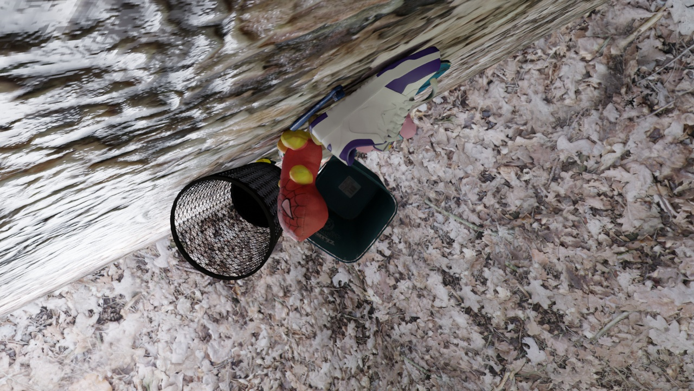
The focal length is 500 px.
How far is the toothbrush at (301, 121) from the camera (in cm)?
81.9
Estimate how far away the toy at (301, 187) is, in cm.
97.4
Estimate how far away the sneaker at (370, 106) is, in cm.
80.5
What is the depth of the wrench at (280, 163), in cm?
131.5
